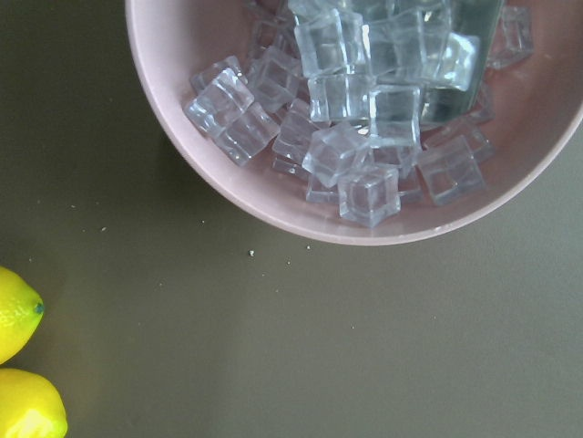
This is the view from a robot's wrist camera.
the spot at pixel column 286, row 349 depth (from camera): 29 cm
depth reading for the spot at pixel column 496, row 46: 21 cm
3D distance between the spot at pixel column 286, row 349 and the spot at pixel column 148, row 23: 21 cm
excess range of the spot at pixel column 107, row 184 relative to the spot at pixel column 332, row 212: 7 cm
